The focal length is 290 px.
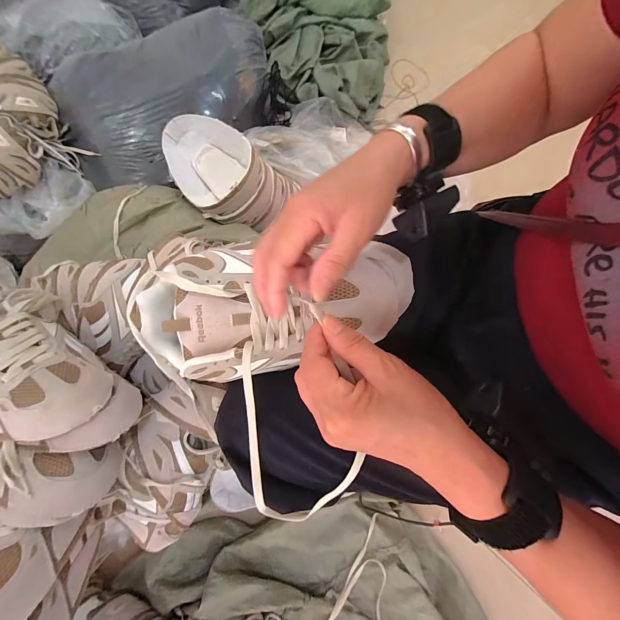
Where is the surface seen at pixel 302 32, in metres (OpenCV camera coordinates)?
(-0.023, -0.865, 0.909)

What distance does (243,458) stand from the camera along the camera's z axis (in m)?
0.282

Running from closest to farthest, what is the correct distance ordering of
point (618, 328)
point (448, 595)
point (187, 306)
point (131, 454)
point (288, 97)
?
point (618, 328) → point (187, 306) → point (131, 454) → point (448, 595) → point (288, 97)

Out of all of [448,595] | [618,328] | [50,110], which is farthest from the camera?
[50,110]

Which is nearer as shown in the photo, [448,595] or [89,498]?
[89,498]

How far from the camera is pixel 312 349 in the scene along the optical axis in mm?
205

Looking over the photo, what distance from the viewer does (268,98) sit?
793 mm

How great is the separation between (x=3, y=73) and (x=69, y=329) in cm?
62.4

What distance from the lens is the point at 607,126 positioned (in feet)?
0.512

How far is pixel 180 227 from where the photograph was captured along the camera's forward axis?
56.8 centimetres

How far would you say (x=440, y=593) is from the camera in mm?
560

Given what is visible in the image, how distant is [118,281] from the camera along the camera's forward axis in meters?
0.423

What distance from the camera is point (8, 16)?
0.688 m

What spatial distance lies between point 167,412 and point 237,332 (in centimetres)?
21.9

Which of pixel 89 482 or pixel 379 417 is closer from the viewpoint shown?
pixel 379 417

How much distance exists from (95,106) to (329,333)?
2.879ft

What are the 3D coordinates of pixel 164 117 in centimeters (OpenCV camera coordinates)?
(-35.2, -46.4, 70.3)

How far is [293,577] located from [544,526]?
23.59 inches

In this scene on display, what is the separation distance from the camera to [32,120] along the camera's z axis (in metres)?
0.654

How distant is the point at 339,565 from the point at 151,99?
1.123 meters

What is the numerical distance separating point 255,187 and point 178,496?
0.523 metres

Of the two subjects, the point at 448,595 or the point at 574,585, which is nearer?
the point at 574,585

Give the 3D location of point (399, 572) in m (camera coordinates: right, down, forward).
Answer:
(0.177, 0.520, 0.577)
